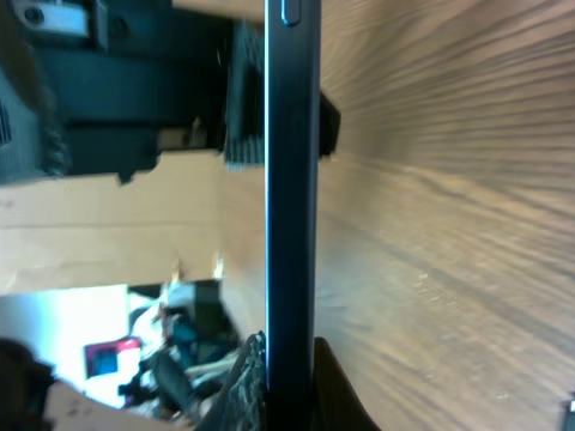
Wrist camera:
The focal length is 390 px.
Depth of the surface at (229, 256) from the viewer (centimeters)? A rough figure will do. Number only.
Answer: 92
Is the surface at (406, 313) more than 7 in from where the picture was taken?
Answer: Yes
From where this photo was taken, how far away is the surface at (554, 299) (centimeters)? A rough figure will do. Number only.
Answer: 21
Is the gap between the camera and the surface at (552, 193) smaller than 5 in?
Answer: No
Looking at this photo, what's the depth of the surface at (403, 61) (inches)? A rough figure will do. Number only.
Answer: 13
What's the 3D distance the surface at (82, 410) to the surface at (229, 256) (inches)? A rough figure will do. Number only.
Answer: 23
